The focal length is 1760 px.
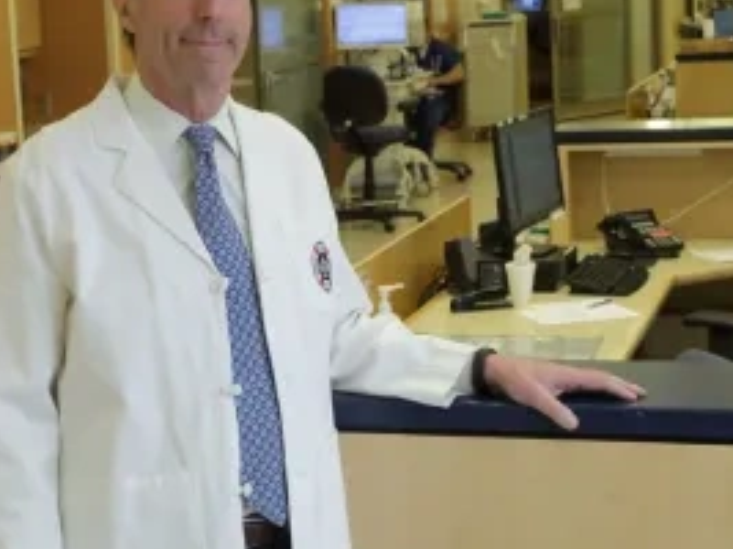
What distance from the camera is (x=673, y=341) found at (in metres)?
5.80

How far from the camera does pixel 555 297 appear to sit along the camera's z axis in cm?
504

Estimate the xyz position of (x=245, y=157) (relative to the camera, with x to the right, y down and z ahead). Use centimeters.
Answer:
(-15, -14, 214)

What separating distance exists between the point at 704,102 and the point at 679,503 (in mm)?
8819

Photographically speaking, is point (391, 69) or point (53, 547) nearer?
point (53, 547)

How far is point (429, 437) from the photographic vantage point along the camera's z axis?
245 cm

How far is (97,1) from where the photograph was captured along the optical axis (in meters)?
8.67

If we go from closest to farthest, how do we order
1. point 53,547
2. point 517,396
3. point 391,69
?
1. point 53,547
2. point 517,396
3. point 391,69

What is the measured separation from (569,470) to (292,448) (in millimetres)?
471

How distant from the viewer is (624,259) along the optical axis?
5.45 meters

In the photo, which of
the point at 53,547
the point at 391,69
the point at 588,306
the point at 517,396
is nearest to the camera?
the point at 53,547

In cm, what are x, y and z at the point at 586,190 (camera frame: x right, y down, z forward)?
(75, -29, 611)

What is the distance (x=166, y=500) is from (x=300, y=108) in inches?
386

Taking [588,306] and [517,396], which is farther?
[588,306]

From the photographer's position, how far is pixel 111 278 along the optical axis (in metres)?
1.96

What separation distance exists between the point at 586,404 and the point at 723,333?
285 centimetres

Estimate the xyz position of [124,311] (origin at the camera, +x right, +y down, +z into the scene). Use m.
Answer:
(-0.27, 0.04, 1.96)

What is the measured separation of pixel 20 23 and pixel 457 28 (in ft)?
22.6

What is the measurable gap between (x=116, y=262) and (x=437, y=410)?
0.63m

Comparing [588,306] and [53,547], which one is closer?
[53,547]

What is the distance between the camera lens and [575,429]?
2.36 metres

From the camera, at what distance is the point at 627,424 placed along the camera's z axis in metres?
2.35

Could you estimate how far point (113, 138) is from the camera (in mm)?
2036
